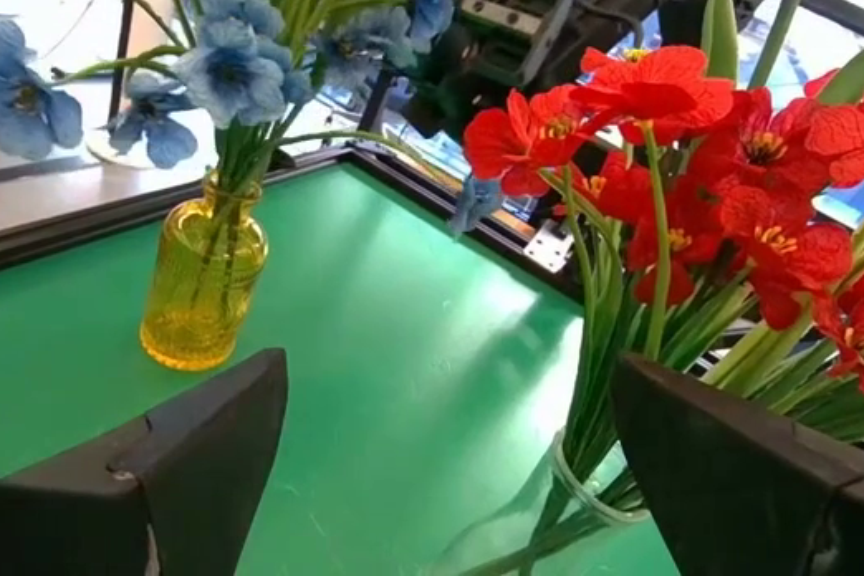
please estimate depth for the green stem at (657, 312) 17.2 centimetres
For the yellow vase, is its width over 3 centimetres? yep
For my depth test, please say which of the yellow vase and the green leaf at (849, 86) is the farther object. the yellow vase
